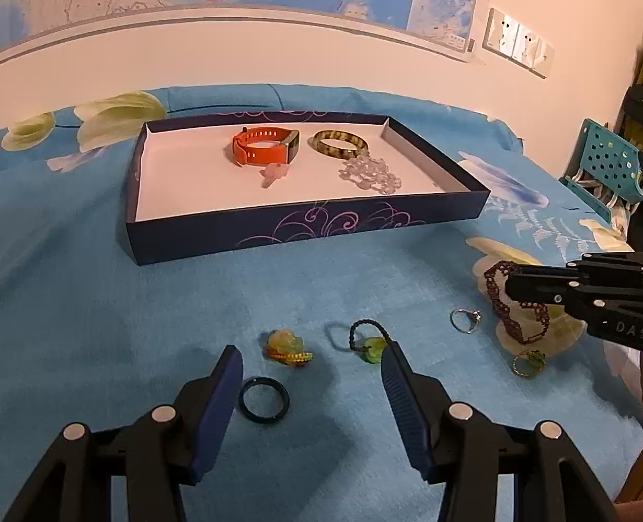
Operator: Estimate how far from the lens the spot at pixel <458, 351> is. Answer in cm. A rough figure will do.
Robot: 17 cm.
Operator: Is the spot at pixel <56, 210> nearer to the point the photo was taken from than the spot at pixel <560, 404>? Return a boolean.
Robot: False
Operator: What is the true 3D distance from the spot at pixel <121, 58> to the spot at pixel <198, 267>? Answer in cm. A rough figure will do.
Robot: 32 cm.
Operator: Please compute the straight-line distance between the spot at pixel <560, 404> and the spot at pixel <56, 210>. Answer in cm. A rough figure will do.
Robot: 39 cm.
